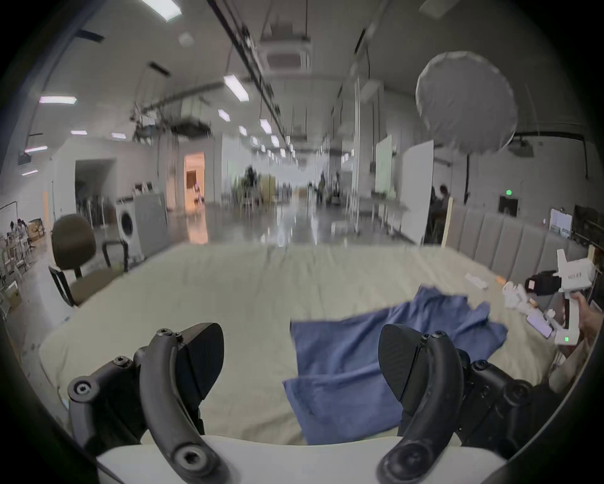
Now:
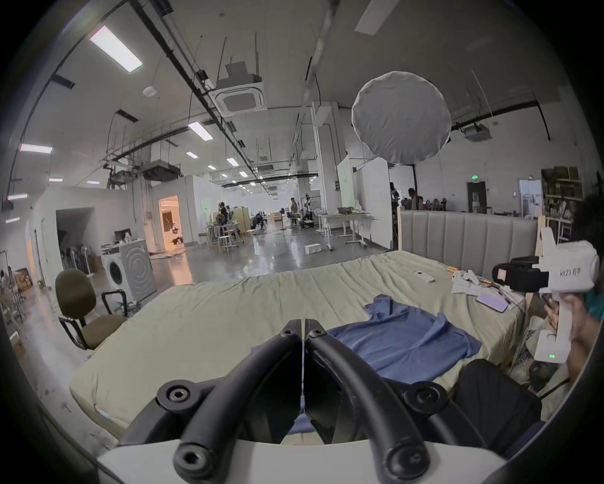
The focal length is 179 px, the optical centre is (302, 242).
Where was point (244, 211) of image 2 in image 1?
[271, 180]
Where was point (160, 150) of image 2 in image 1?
[192, 106]
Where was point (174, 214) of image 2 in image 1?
[199, 173]
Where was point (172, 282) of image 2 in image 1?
[187, 241]
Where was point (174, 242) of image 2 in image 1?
[195, 202]
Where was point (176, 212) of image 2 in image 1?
[201, 172]
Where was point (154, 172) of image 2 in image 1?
[183, 128]
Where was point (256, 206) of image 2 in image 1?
[282, 177]
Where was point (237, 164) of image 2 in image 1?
[270, 130]
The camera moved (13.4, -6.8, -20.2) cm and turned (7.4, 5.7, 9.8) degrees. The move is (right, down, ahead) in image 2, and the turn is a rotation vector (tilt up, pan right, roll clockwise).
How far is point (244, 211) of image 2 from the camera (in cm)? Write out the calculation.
In image 1: (271, 180)
Lens distortion: small
Without the rotation = (271, 180) rotated by (-7.4, -5.7, -9.8) degrees = (246, 211)
Shift in x = 246 − 244 = 2 px, too small to triangulate
Estimated depth ≈ 722.8 cm
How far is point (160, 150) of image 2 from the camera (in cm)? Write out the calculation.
In image 1: (192, 106)
Lens distortion: too large to triangulate
Estimated depth ≈ 517.2 cm
